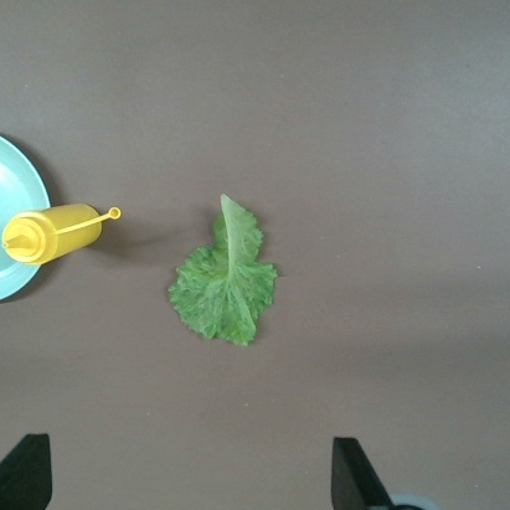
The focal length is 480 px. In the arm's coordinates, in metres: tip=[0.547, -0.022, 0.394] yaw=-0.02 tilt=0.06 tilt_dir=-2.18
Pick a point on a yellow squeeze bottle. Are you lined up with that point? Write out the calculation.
Yellow squeeze bottle: pixel (50, 235)
Spot straight below the gripper: (225, 271)
Gap right in the image ≈ -0.144 m
Gap up in the image ≈ 0.054 m
Image right, in the arm's axes = (cos(yaw), sin(yaw)) = (cos(-0.02), sin(-0.02)) = (1.000, -0.020)
Image up, in the arm's axes = (-sin(yaw), cos(yaw)) = (0.020, 1.000)
Move = gap right × image right + gap up × image up = -0.144 × (1.000, -0.020) + 0.054 × (0.020, 1.000) = (-0.143, 0.057) m
Goal = tip + move = (0.547, -0.022) + (-0.143, 0.057) = (0.404, 0.035) m
Distance to move = √((-0.143)² + 0.057²) = 0.154 m
Lined up (within 0.02 m)? 0.154 ≥ 0.02, so no
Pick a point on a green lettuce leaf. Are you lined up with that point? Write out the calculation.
Green lettuce leaf: pixel (226, 284)
Spot straight below the gripper: (225, 271)
Gap right in the image ≈ 0.001 m
Gap up in the image ≈ -0.015 m
Image right, in the arm's axes = (cos(yaw), sin(yaw)) = (cos(-0.02), sin(-0.02)) = (1.000, -0.020)
Image up, in the arm's axes = (-sin(yaw), cos(yaw)) = (0.020, 1.000)
Move = gap right × image right + gap up × image up = 0.001 × (1.000, -0.020) + (-0.015) × (0.020, 1.000) = (0.001, -0.015) m
Goal = tip + move = (0.547, -0.022) + (0.001, -0.015) = (0.548, -0.037) m
Distance to move = √(0.001² + (-0.015)²) = 0.015 m
Lined up (within 0.02 m)? 0.015 < 0.02, so yes
